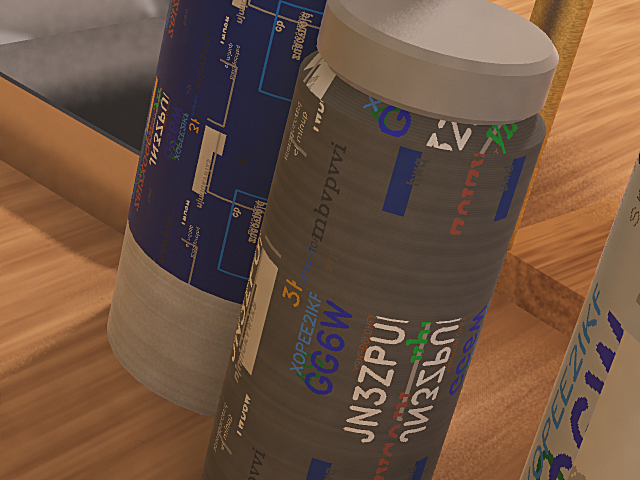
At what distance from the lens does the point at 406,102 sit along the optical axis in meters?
0.322

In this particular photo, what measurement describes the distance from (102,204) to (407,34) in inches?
8.86

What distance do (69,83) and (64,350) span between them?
204 millimetres

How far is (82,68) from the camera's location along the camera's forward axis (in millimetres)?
642

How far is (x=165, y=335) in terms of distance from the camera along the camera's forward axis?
0.430 m

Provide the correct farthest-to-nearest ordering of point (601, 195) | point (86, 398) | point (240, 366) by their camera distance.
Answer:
point (601, 195), point (86, 398), point (240, 366)

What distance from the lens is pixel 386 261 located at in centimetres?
33.7

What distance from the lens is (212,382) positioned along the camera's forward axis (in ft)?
1.409

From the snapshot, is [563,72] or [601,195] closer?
[563,72]

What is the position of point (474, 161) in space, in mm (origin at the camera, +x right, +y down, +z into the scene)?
(35, -18, 327)

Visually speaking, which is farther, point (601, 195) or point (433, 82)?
point (601, 195)

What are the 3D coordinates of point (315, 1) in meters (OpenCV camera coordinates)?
(-0.001, -0.061, 0.376)

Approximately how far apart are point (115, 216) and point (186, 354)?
0.108 meters

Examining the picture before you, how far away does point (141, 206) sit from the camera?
0.431 metres

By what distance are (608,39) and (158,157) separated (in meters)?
0.522

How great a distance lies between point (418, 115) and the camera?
12.81 inches

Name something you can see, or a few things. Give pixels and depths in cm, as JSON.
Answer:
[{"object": "jar", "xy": [381, 240], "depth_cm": 33.5}]

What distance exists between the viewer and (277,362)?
1.175 ft
